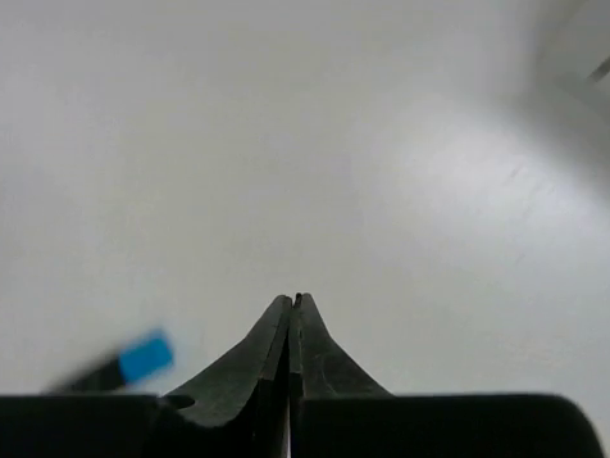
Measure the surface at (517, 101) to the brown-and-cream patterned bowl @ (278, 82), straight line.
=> This photo doesn't show any brown-and-cream patterned bowl.
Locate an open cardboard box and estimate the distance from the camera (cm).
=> This photo doesn't show any open cardboard box.
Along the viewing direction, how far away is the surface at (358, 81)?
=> 36.0 centimeters
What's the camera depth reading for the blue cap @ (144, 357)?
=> 34.7 centimeters
